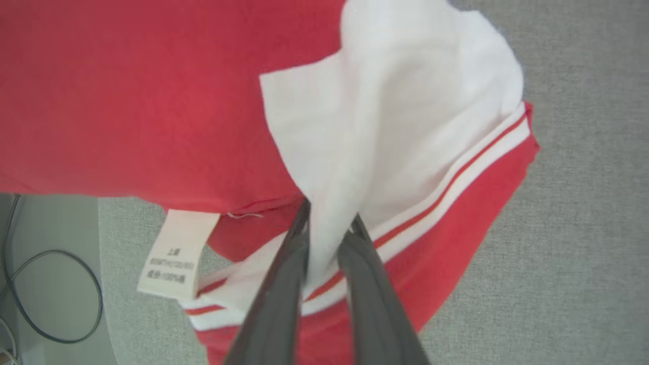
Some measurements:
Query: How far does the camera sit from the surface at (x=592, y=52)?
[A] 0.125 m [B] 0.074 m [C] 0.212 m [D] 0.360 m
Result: A
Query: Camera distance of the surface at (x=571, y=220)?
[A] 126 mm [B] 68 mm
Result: A
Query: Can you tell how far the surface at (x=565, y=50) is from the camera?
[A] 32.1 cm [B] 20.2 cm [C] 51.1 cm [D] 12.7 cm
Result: D
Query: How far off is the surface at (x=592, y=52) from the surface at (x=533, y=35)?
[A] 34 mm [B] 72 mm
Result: A
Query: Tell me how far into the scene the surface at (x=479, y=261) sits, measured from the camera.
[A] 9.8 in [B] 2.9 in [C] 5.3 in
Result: C
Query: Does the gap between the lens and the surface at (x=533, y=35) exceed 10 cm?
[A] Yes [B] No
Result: A
